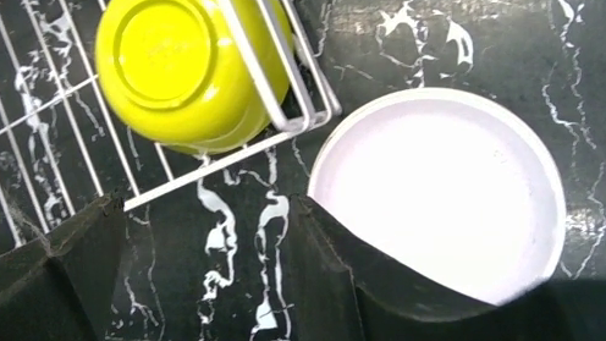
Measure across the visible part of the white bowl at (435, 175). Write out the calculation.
Physical size ≈ 10.9 cm
Edges: (341, 122), (562, 247)
Size in pixels = √((562 − 341)² + (247 − 122)²) = 254 px
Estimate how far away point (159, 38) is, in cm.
26.7
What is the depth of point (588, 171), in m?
0.28
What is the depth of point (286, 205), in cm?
34.8
